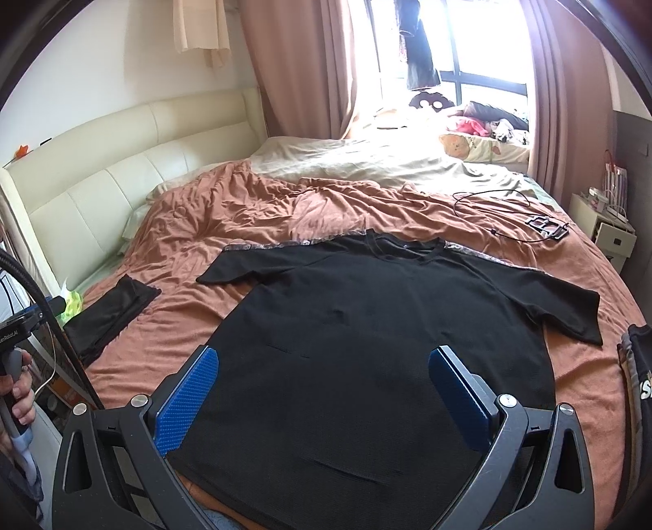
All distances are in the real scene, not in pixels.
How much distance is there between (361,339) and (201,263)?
50.0 centimetres

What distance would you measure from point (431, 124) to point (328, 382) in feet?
5.97

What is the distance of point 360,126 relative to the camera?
4.544 feet

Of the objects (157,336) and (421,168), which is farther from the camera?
(421,168)

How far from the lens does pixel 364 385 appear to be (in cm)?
32.5

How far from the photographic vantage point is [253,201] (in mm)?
972

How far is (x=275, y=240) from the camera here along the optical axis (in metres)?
0.73

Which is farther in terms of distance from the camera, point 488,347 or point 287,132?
point 287,132

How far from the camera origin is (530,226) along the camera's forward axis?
0.56 m

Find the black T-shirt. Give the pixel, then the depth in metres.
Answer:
[379, 347], 0.376 metres

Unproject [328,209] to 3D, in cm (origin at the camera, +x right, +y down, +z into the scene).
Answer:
(1.5, -22.6, 82.8)

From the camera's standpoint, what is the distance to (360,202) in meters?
0.81

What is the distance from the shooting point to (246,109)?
4.978 feet

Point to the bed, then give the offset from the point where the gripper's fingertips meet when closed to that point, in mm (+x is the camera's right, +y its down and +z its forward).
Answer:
(253, 228), offset (-225, -192, 657)

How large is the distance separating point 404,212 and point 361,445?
2.078 feet

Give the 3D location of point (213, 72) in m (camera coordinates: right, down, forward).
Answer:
(-0.755, -1.411, 1.210)

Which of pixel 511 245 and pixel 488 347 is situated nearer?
pixel 488 347

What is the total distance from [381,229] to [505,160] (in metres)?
1.26

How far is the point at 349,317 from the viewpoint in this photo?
43.9 cm
